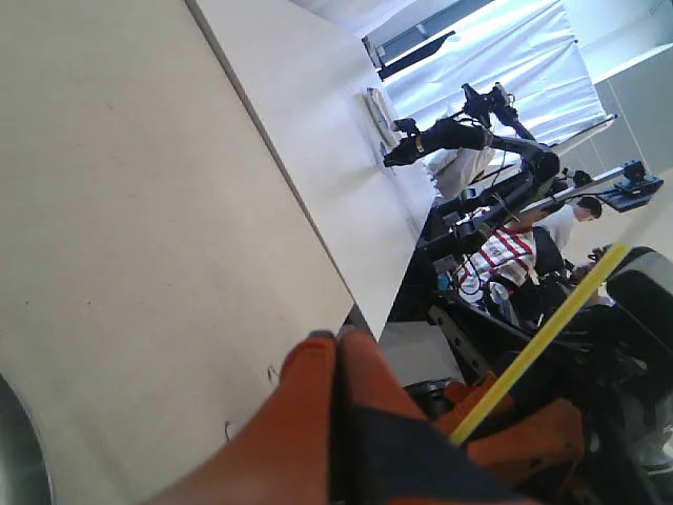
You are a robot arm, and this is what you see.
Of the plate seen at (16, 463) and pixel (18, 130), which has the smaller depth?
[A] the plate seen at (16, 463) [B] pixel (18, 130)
A
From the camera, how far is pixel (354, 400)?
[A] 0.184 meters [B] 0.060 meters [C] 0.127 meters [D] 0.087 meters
D
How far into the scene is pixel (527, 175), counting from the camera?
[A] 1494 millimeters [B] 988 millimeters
A
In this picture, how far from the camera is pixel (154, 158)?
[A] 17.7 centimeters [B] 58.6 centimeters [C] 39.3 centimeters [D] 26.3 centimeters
B
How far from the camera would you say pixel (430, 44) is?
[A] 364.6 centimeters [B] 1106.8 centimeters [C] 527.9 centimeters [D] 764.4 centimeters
A
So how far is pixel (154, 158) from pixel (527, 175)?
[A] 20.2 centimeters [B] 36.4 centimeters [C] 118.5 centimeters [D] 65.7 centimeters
C
